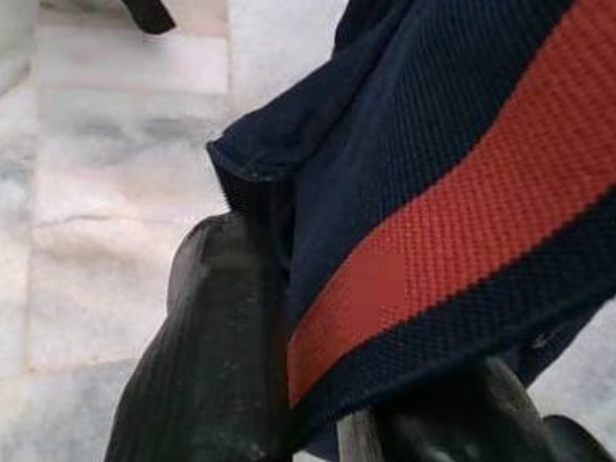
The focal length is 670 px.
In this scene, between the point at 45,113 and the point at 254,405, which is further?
the point at 45,113

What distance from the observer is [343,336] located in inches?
2.66

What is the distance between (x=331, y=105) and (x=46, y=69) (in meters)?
0.93

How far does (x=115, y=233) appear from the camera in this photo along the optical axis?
2.707ft

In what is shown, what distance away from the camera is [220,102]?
91.8cm

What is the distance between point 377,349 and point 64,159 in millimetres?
875

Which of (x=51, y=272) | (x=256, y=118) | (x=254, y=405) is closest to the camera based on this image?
(x=254, y=405)

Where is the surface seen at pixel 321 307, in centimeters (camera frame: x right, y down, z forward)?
(0.1, 0.8, 7.2)

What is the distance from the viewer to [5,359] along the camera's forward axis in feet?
2.46

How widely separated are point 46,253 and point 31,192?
0.302ft

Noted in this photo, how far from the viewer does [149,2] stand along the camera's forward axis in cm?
85.2

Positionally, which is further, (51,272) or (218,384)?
(51,272)

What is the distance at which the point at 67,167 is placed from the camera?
2.819ft

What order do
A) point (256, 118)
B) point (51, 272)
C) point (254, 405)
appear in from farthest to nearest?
1. point (51, 272)
2. point (256, 118)
3. point (254, 405)

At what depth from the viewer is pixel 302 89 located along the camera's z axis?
106 millimetres

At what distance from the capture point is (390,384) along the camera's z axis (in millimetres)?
63

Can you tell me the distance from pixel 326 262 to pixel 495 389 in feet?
0.07

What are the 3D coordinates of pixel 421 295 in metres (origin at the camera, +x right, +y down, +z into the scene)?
(0.010, 0.006, 0.062)

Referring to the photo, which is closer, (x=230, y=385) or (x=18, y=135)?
(x=230, y=385)

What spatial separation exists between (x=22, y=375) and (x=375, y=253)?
30.46 inches

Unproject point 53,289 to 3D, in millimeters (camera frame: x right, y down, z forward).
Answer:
(-313, 72, 790)

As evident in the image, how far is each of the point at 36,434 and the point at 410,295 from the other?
0.76m

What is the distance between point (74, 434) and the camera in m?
0.72
